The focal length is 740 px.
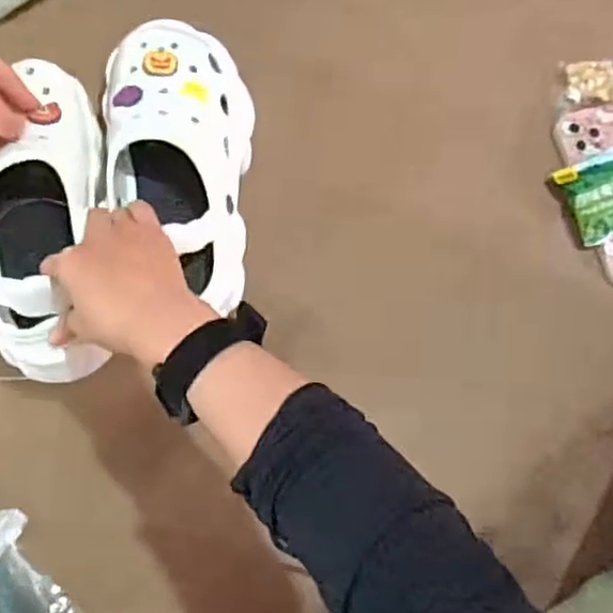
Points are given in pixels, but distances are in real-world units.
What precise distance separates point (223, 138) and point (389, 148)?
17.3 centimetres

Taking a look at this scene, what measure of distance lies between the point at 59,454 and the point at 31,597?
0.360 feet

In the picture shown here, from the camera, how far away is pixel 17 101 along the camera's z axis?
0.547 m

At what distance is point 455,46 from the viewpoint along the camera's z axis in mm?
675

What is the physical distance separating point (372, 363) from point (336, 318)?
50 millimetres

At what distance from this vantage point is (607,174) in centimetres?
64.1

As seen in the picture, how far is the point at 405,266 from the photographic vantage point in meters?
0.657

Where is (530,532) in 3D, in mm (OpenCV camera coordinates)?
(178, 180, 608)

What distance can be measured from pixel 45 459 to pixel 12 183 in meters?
0.224

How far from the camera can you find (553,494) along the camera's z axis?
0.614m

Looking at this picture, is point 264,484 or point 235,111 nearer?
point 264,484

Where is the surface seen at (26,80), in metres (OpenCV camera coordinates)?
(-0.221, -0.178, 0.567)

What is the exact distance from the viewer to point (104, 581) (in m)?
0.586

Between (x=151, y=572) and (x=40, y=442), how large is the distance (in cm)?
13.8

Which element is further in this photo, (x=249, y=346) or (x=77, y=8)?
(x=77, y=8)

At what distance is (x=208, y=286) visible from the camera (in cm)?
54.7

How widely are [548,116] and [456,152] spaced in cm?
8.6

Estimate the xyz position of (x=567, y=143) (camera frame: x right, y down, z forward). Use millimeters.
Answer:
(227, -142, 661)

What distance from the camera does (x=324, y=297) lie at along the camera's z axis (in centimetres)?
65.6

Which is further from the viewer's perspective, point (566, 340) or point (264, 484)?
point (566, 340)

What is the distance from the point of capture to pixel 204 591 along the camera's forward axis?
1.897 feet

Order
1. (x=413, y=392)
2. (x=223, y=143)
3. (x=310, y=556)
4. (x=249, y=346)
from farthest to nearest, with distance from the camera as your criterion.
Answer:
(x=413, y=392)
(x=223, y=143)
(x=249, y=346)
(x=310, y=556)

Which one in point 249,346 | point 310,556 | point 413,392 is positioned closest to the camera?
point 310,556
